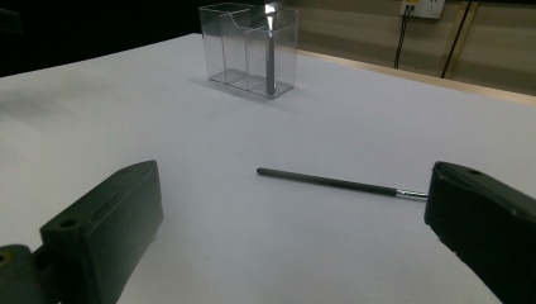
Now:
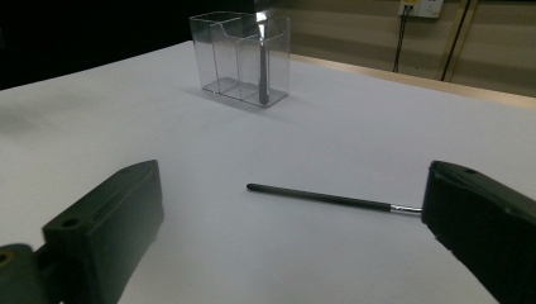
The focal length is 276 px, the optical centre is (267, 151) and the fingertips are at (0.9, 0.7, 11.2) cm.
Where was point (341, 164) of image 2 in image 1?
[348, 151]
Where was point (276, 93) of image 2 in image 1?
[282, 85]
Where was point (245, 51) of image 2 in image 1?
[254, 41]
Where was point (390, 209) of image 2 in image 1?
[396, 194]
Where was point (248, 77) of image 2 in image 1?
[255, 69]
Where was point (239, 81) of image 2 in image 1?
[246, 73]
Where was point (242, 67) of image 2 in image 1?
[249, 59]
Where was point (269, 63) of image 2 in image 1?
[277, 55]
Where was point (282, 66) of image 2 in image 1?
[289, 58]
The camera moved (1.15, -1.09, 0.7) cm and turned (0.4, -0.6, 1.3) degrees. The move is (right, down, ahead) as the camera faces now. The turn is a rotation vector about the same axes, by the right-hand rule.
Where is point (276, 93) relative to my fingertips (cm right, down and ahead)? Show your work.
In image 1: (282, 85)
Lens distortion: small
Without the rotation = (282, 85) rotated by (-0.4, 0.6, -1.3) degrees = (283, 87)
Shift in x = 283 - 276 = 7 px, too small to triangulate
Depth ≈ 36.3 cm
Right of the camera = (x - centre x) × depth / focal length = (276 - 267) × 36.3 / 276 = 1.2 cm
Down from the camera = (y - centre y) × depth / focal length = (93 - 151) × 36.3 / 276 = -7.6 cm
Offset = (right, down, depth) - fingertips = (1.2, -7.6, 36.3) - (0.9, 0.7, 11.2) = (0.3, -8.3, 25.1) cm
Between the fingers? no
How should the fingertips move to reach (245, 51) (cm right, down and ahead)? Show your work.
In image 1: (254, 41)
Lens distortion: small
Without the rotation = (254, 41) rotated by (-0.4, 0.6, -1.3) degrees = (254, 44)
Shift in x = 254 - 245 = 9 px, too small to triangulate
Depth ≈ 32.7 cm
Right of the camera = (x - centre x) × depth / focal length = (245 - 267) × 32.7 / 276 = -2.6 cm
Down from the camera = (y - centre y) × depth / focal length = (51 - 151) × 32.7 / 276 = -11.8 cm
Offset = (right, down, depth) - fingertips = (-2.6, -11.8, 32.7) - (0.9, 0.7, 11.2) = (-3.5, -12.5, 21.5) cm
Between the fingers? no
